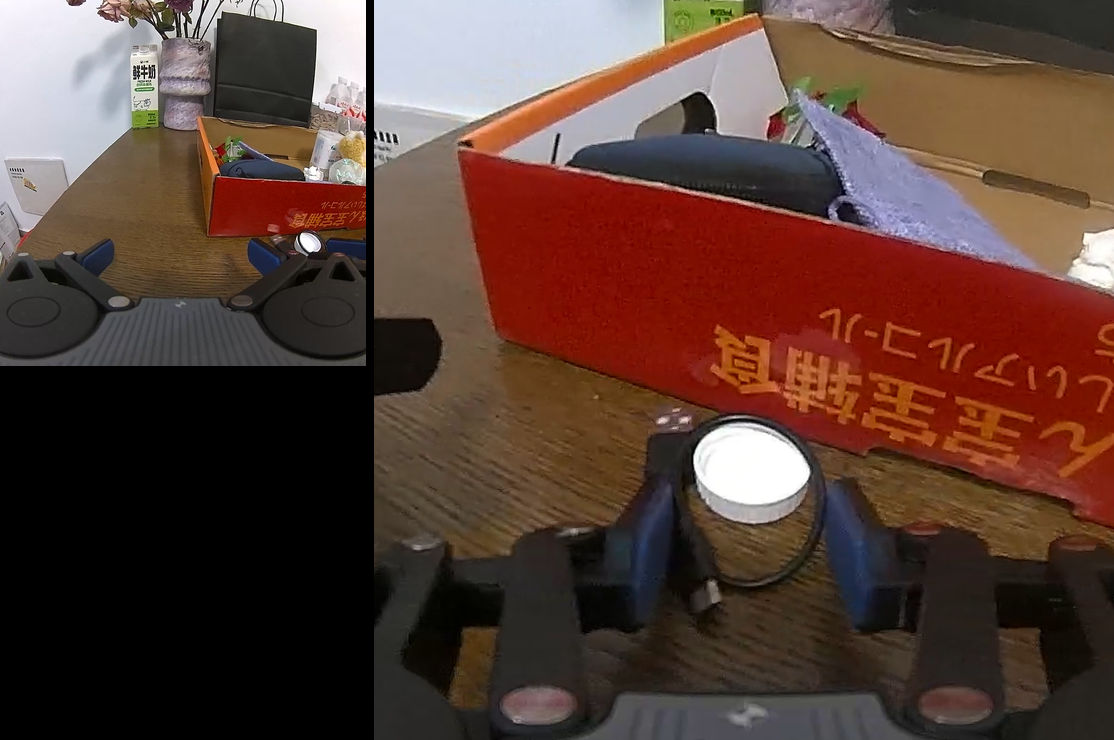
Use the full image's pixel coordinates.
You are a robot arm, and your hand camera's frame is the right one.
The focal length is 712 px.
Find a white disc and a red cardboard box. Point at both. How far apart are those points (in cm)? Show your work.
White disc: at (752, 478), depth ≈ 17.7 cm
Red cardboard box: at (845, 309), depth ≈ 16.6 cm
Difference across the image ≈ 4.8 cm
Depth difference = 17.7 − 16.6 = 1.1 cm
Straight-line distance = √(difference across the image² + depth difference²) = √(4.8² + 1.1²) = 4.9 cm
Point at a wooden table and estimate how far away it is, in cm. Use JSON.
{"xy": [415, 260], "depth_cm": 28.9}
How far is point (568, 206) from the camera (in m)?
0.19
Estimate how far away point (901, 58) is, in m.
0.35
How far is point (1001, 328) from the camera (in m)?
0.15
